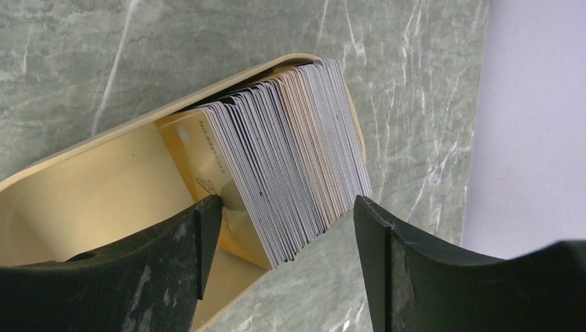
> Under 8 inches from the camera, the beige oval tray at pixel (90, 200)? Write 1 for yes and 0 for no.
1
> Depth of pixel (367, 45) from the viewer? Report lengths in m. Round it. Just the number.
0.25
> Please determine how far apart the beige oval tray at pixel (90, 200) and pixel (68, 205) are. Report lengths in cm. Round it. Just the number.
1
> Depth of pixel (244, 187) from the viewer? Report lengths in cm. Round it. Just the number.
14
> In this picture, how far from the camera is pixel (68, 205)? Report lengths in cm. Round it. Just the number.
14
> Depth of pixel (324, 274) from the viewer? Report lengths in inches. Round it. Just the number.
10
